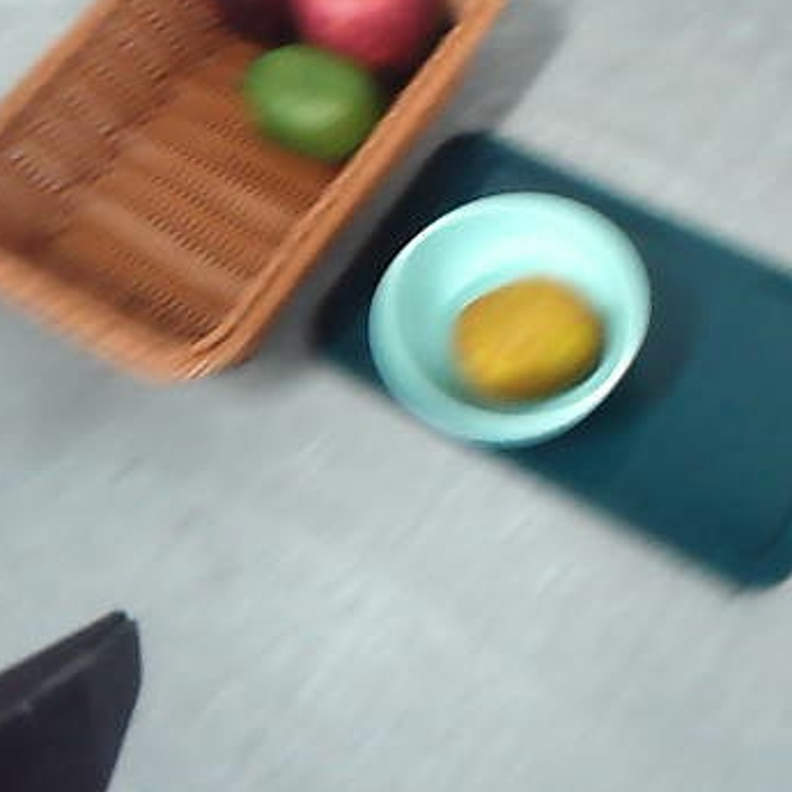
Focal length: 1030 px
teleop check: sideways distance from claw to the dark teal plate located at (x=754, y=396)? Measure in m. A rough figure will do. Positive means right.
=> +0.11
Distance from the end of the fingers to the bowl located at (x=503, y=237), please. Measure in m. A rough figure will do.
=> 0.39
How much reach is still needed along the approach axis to get level with the dark teal plate? Measure in m. A rough figure will do.
=> 0.36
